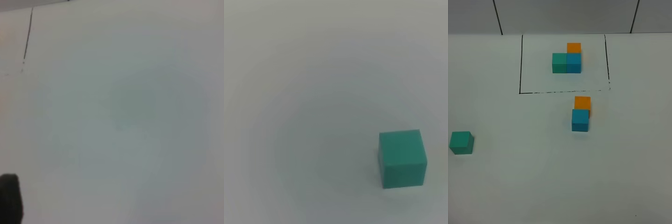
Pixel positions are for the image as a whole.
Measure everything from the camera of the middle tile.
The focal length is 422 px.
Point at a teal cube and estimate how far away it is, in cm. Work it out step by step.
Position in the image: (403, 158)
Edges: (400, 130), (405, 187)
Size in pixels = sqrt((405 - 400)^2 + (187 - 130)^2) = 57 px
Physical size: about 5.6 cm
Distance from the camera = focal length * physical size / size in pixels = 422 * 5.6 / 57 = 41.5 cm
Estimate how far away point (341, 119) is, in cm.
47.8
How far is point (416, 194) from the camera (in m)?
0.420
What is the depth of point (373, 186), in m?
0.426
